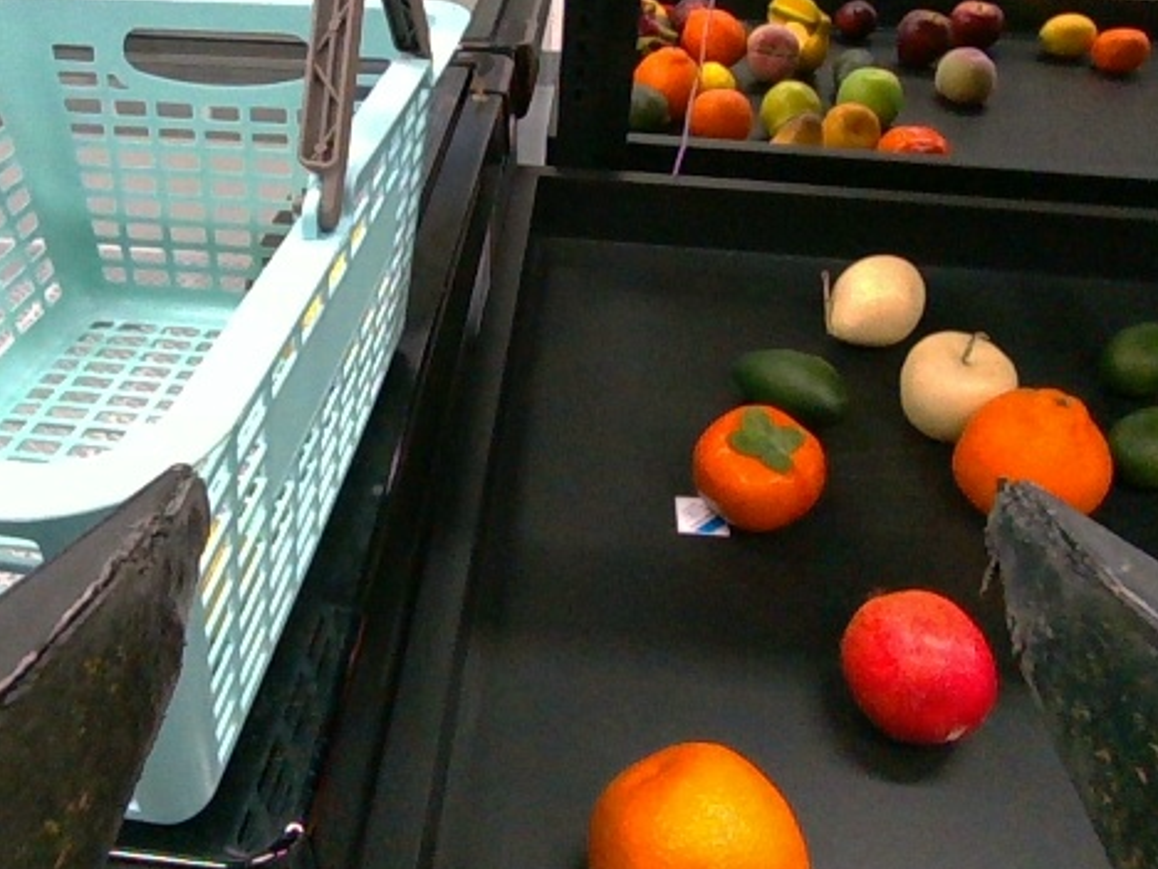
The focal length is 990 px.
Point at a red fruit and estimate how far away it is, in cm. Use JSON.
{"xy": [919, 669], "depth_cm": 50.6}
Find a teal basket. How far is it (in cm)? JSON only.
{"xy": [28, 273], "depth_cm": 55.0}
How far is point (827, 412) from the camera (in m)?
0.731
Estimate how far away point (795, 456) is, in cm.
64.2
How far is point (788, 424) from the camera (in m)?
0.663
